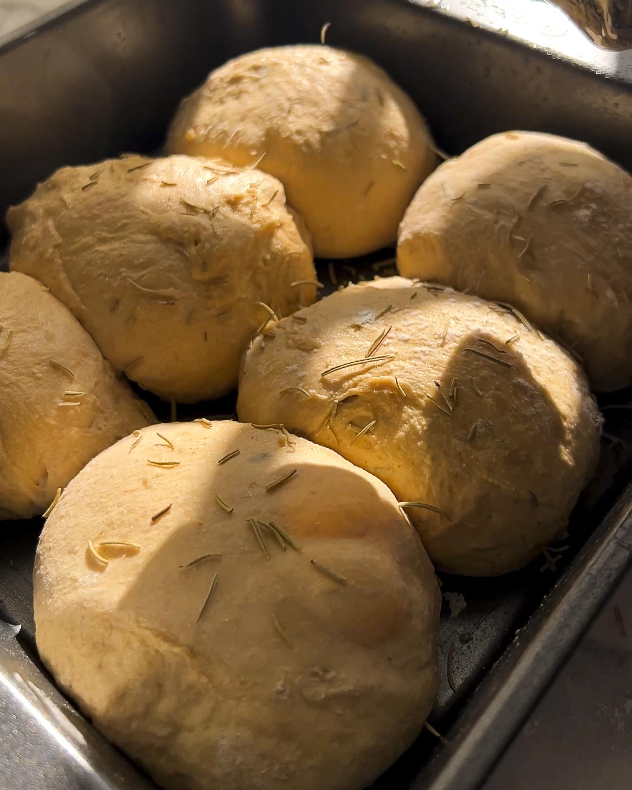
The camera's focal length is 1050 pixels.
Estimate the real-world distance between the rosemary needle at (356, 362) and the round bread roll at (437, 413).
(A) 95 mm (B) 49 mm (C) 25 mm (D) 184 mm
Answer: C
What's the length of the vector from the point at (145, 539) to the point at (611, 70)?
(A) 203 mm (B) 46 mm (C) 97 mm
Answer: A
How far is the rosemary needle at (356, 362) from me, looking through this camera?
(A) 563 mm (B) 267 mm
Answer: B
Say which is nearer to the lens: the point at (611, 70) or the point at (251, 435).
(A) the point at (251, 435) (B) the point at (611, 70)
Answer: A
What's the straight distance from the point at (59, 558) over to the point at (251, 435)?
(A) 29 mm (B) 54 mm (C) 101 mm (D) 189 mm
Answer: B
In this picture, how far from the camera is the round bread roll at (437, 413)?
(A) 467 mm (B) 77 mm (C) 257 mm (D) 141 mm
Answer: C
